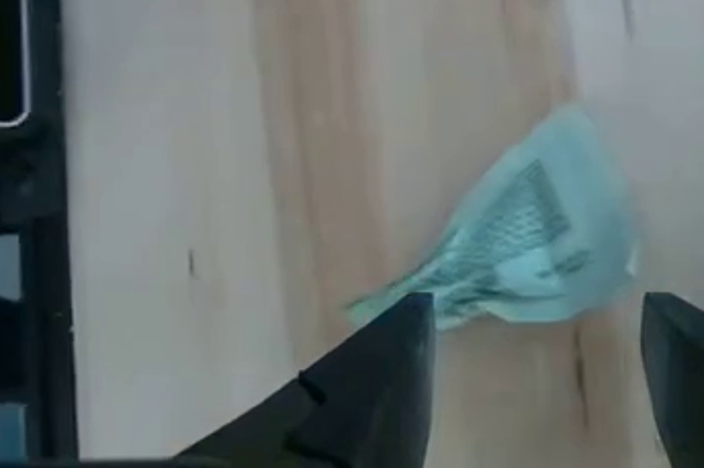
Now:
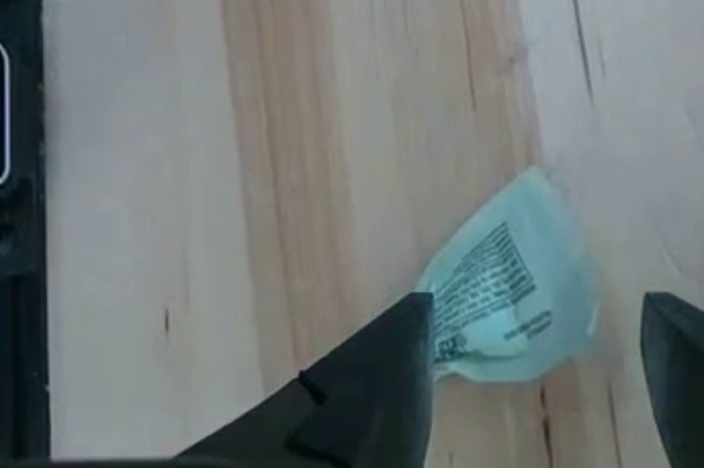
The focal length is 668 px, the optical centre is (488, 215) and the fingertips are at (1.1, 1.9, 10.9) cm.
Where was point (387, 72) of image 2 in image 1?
[417, 8]
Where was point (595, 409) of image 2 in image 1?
[631, 349]
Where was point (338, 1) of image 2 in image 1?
out of view
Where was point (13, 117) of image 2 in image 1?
[31, 55]
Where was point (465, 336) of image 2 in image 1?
[498, 275]
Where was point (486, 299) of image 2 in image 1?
[519, 237]
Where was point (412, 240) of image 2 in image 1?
[442, 177]
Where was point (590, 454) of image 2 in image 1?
[624, 395]
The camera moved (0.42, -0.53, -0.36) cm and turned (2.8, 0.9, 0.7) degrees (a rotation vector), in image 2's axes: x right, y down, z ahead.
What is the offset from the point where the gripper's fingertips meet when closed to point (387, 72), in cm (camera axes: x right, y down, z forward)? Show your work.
Match in image 1: (417, 8)
Lens distortion: small
Without the rotation = (417, 8) rotated by (-2.8, -0.9, -0.7) degrees = (405, 44)
Disparity in y = 44 - 72 = -28 px
Pixels from centre = 44 - 215 = -171 px
Depth = (focal length * move down - pixels from centre * move ahead) / disparity = (668 * (-0.53) - (-171) * (-0.36)) / (-28) = (-354.04 - 61.56) / (-28) = -415.6 / (-28) = 14.8 cm
Right of the camera = (x - centre x) * depth / focal length = (387 - 488) * 14.8 / 668 = -2.2 cm
Down from the camera = (y - centre y) * depth / focal length = (72 - 215) * 14.8 / 668 = -3.2 cm
From the fingertips = (right, down, depth) - fingertips = (-2.2, -3.2, 14.8) - (1.1, 1.9, 10.9) = (-3.3, -5.1, 3.9) cm
If I closed now, would that point be between the fingertips? no
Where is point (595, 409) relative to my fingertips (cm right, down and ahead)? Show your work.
Match in image 1: (631, 349)
Lens distortion: small
Without the rotation = (631, 349) rotated by (-2.8, -0.9, -0.7) degrees = (623, 381)
Disparity in x = 623 - 595 = 28 px
Pixels from centre = 623 - 488 = 135 px
Depth = (focal length * move right - pixels from centre * move ahead) / disparity = (668 * 0.42 - 135 * (-0.36)) / 28 = (280.56 - (-48.6)) / 28 = 329.16 / 28 = 11.8 cm
Right of the camera = (x - centre x) * depth / focal length = (595 - 488) * 11.8 / 668 = 1.9 cm
Down from the camera = (y - centre y) * depth / focal length = (409 - 215) * 11.8 / 668 = 3.4 cm
From the fingertips = (right, down, depth) - fingertips = (1.9, 3.4, 11.8) - (1.1, 1.9, 10.9) = (0.8, 1.5, 0.9) cm
If I closed now, would that point be between the fingertips? maybe
